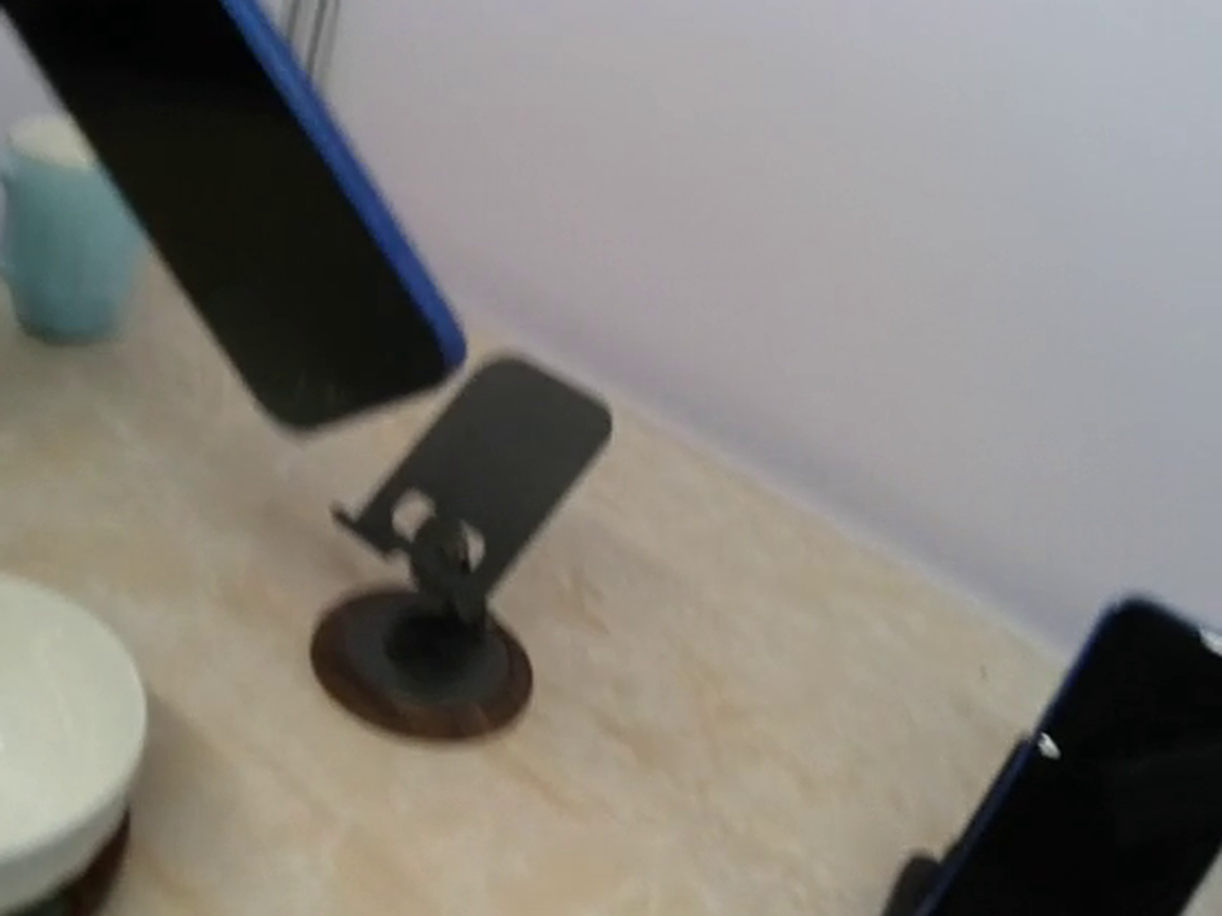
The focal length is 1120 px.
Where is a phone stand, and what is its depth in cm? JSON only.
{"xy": [421, 661], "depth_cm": 45.2}
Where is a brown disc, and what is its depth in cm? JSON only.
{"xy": [465, 710], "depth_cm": 43.9}
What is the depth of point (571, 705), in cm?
47.2
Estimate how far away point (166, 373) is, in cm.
61.5
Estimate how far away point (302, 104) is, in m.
0.207
